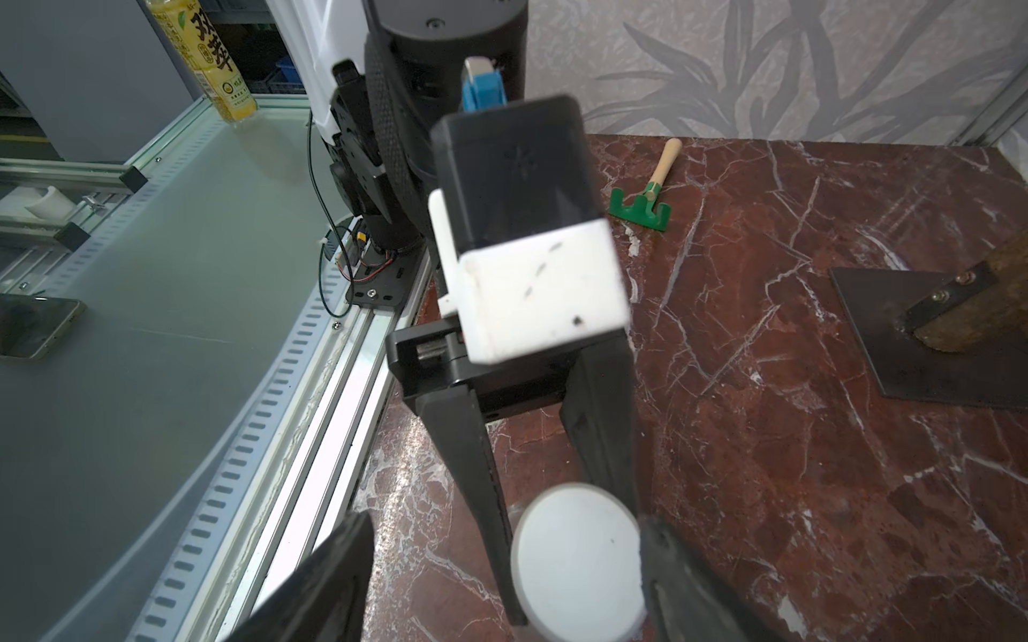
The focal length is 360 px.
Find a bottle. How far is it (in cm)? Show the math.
Pixel: (183, 21)
Endpoints: (187, 64), (221, 42)
Span in pixels = √((221 - 187)² + (64 - 42)²) = 40 px
Physical span ≈ 6.1 cm
Depth = focal length · physical span / span in pixels = 360 · 6.1 / 40 = 54.9 cm
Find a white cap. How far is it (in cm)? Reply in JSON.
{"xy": [576, 569], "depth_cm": 10.0}
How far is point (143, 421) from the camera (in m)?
0.366
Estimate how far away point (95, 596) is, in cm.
28.9
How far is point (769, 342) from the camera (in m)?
0.358
